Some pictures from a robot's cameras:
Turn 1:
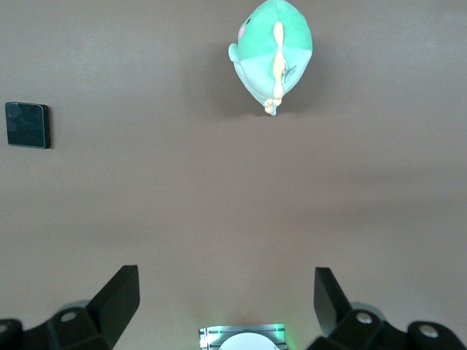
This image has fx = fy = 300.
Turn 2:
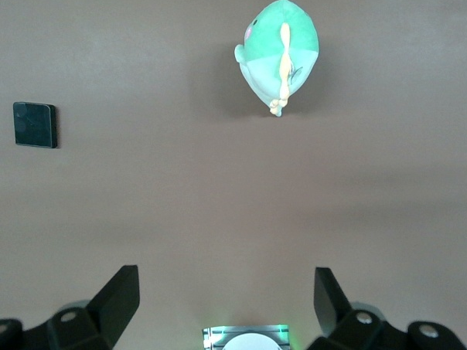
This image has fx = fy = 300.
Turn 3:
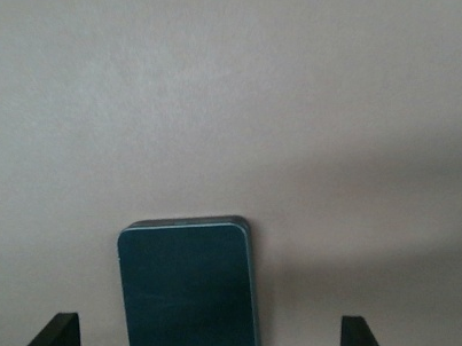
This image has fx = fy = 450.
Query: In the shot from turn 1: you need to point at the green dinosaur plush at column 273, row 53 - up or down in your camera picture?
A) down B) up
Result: B) up
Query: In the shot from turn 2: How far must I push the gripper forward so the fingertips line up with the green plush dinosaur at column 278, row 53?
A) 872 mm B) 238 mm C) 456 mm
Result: B) 238 mm
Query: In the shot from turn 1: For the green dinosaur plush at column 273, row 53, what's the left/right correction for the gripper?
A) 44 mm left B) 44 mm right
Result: B) 44 mm right
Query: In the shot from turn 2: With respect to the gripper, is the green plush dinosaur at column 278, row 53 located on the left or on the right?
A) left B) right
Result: B) right
